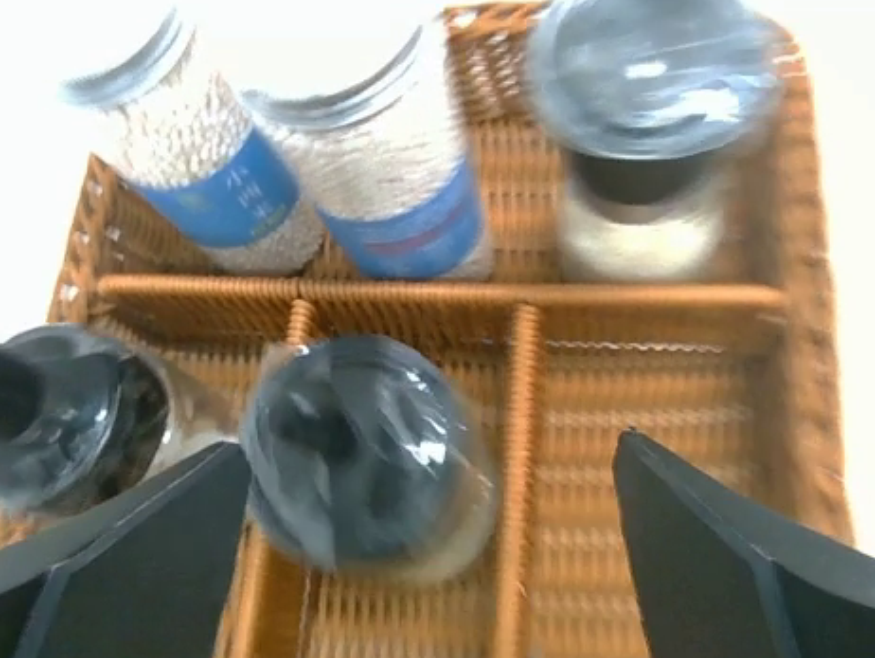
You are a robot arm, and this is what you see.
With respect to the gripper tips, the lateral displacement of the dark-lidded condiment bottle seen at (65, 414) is 0.104 m to the left.
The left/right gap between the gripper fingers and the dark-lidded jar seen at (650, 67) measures 0.056 m to the right.
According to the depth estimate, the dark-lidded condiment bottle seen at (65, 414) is 0.207 m from the camera.
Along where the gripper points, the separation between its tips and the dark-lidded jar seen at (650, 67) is 0.098 m.
